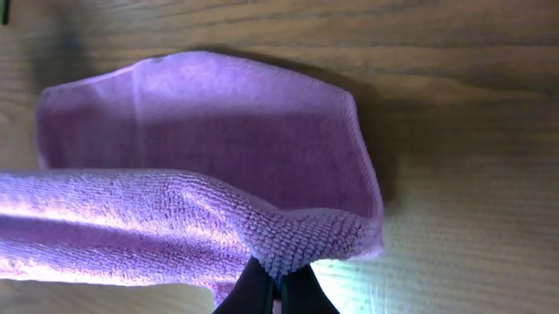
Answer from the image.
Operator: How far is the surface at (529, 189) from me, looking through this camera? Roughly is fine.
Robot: 5in
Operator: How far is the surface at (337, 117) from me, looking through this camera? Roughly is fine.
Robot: 6in
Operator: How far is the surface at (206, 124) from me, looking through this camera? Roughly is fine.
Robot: 8in
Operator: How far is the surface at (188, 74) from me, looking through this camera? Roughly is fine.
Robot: 8in
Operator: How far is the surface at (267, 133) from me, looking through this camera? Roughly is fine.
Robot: 7in
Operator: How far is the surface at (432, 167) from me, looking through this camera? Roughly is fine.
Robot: 6in
